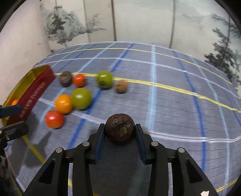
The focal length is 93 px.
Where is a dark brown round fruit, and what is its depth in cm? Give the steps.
Position in the image: (120, 127)
Edges: (105, 128), (134, 128)
Apparent size = 134 - 105 = 29 px
Real size: about 3.5 cm
Depth = focal length * real size / apparent size = 93 * 3.5 / 29 = 11.2 cm
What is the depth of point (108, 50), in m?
0.348
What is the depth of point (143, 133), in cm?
9.4
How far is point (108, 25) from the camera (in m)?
0.641
